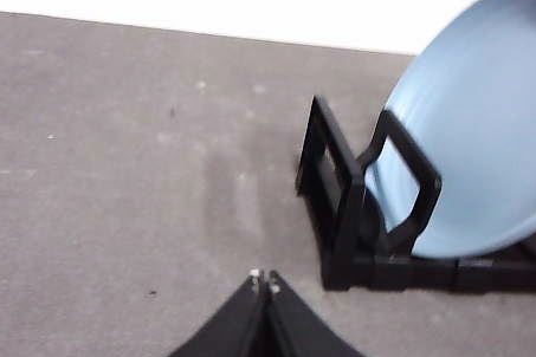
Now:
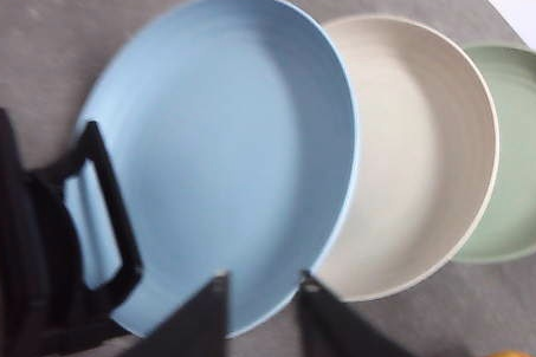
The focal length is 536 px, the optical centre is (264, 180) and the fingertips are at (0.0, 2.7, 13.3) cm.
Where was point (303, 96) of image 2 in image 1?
out of view
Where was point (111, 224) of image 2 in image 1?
[408, 168]
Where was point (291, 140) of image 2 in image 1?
out of view
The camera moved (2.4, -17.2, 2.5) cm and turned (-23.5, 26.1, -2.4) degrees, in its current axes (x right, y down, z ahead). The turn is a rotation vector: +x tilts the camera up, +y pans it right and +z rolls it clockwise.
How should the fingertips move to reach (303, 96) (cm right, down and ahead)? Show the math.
Same point in image 1: out of view, so can't triangulate
Estimated depth ~ 29.3 cm
Right of the camera = (x - centre x) * depth / focal length = (303 - 264) * 29.3 / 536 = 2.1 cm
Down from the camera = (y - centre y) * depth / focal length = (96 - 180) * 29.3 / 536 = -4.6 cm
Offset = (right, down, depth) - fingertips = (2.1, -4.6, 29.3) - (0.0, 2.7, 13.3) = (2.1, -7.3, 16.0) cm
Between the fingers? no
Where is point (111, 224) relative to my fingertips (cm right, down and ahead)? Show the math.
Same point in image 1: (408, 168)
Lens distortion: small
Corrected for the turn = (408, 168) rotated by (23.5, -26.1, 2.4) degrees = (163, -68)
Parallax in y = -68 - 224 = -292 px
Pixels from centre = -68 - 180 = -248 px
Depth = (focal length * move down - pixels from centre * move ahead) / parallax = (536 * (-17.2) - (-248) * 2.5) / (-292) = (-9219.2 - (-620)) / (-292) = -8599.2 / (-292) = 29.4 cm
Right of the camera = (x - centre x) * depth / focal length = (111 - 264) * 29.4 / 536 = -8.4 cm
Down from the camera = (y - centre y) * depth / focal length = (224 - 180) * 29.4 / 536 = 2.4 cm
Offset = (right, down, depth) - fingertips = (-8.4, 2.4, 29.4) - (0.0, 2.7, 13.3) = (-8.4, -0.3, 16.1) cm
Between the fingers? no
